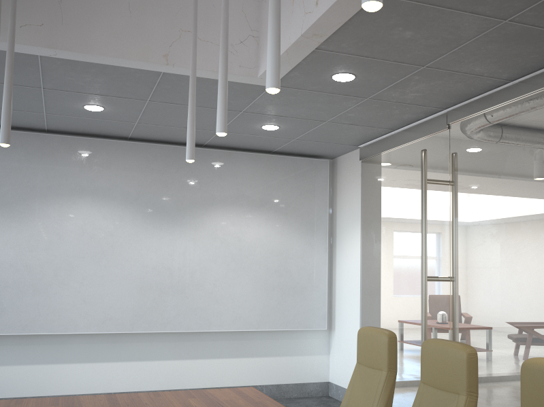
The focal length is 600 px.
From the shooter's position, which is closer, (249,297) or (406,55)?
(406,55)

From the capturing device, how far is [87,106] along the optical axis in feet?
21.3

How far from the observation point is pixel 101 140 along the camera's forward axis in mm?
7844

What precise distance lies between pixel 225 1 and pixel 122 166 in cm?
434

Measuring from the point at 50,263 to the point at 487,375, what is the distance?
5193mm

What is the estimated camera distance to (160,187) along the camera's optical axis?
26.3ft

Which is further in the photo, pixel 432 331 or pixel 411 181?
pixel 411 181

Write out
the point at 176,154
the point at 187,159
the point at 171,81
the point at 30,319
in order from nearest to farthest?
the point at 187,159 → the point at 171,81 → the point at 30,319 → the point at 176,154

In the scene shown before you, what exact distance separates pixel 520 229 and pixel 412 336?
6.69 ft

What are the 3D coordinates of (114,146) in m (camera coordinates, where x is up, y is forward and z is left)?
(0.73, 7.89, 2.03)

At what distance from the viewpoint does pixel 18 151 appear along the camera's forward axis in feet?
24.6

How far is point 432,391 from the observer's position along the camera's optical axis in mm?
3261

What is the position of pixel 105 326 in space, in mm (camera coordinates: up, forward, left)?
(-1548, 7615, 2091)

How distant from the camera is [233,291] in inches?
323

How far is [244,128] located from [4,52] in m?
2.97

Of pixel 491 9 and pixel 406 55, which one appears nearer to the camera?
pixel 491 9

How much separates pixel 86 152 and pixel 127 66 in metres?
2.84

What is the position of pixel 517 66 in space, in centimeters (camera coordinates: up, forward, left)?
(114, 498, -204)

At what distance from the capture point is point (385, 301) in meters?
7.30

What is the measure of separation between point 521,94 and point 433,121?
135 cm

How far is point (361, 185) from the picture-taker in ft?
26.6

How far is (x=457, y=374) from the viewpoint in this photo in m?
3.07

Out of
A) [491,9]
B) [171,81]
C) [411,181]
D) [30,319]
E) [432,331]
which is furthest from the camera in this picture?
[30,319]
